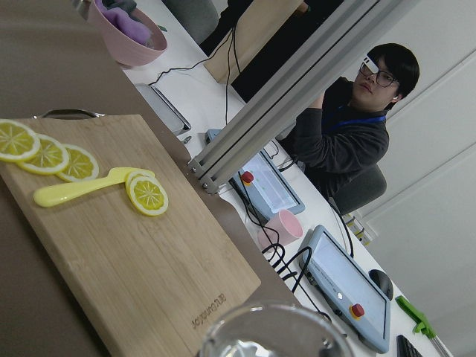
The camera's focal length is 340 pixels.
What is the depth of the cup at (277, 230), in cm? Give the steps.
True size ≈ 6.2 cm
Endpoints: (271, 218), (285, 244)
Apparent size = √((285 − 271)² + (244 − 218)²) = 30 px
Depth = focal length × true size / apparent size = 340 × 6.2 / 30 = 70.3 cm
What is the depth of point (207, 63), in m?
1.21
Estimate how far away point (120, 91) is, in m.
0.60
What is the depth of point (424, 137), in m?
2.12
